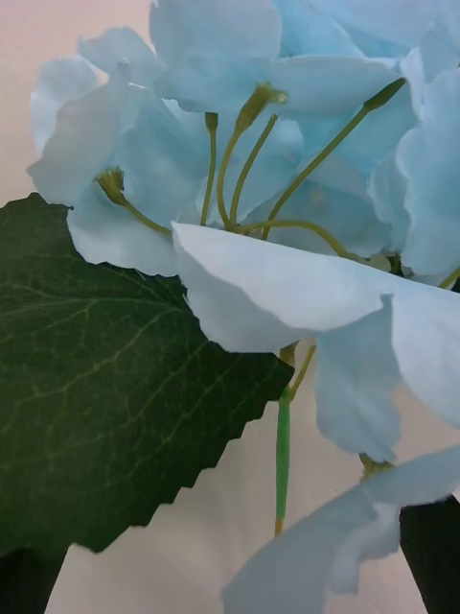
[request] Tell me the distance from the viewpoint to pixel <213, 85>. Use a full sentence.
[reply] Pixel <213, 85> lies at roughly 7.9 centimeters from the camera.
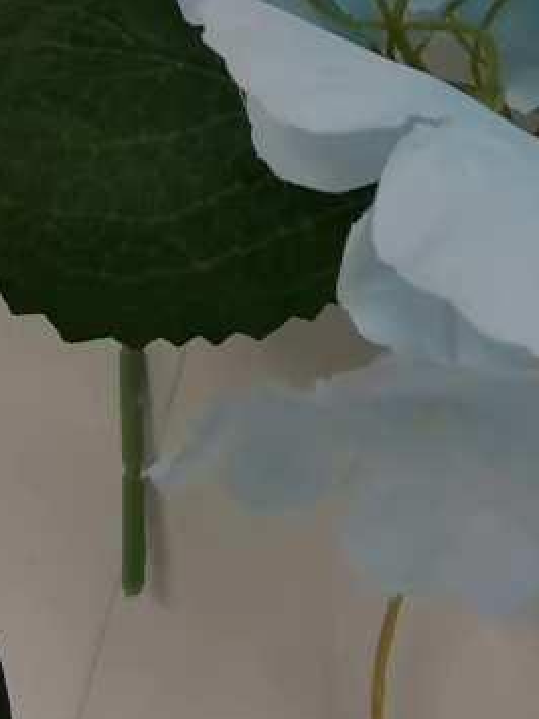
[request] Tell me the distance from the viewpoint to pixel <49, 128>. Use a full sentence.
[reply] Pixel <49, 128> lies at roughly 10.5 centimeters from the camera.
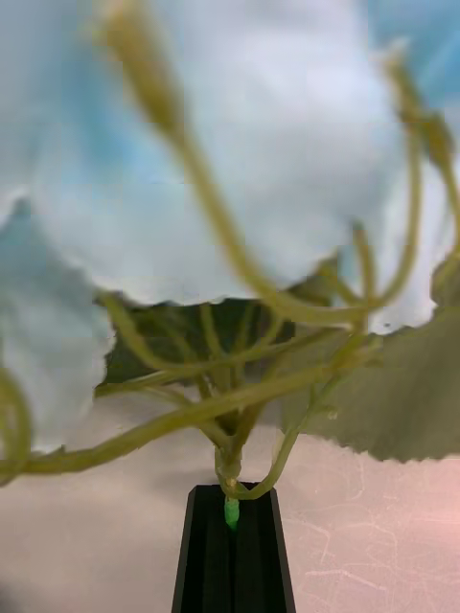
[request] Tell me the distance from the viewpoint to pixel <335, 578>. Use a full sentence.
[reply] Pixel <335, 578> lies at roughly 11.3 centimeters from the camera.
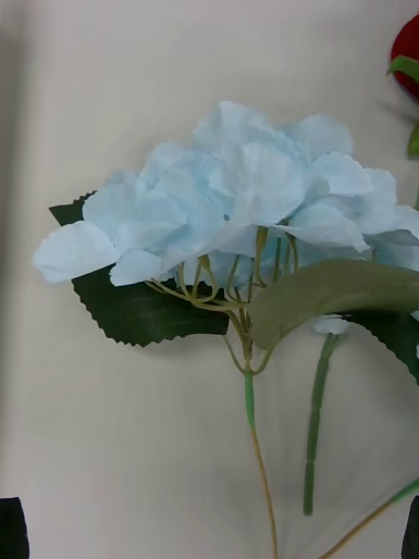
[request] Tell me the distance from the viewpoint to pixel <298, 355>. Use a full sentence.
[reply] Pixel <298, 355> lies at roughly 25.2 centimeters from the camera.
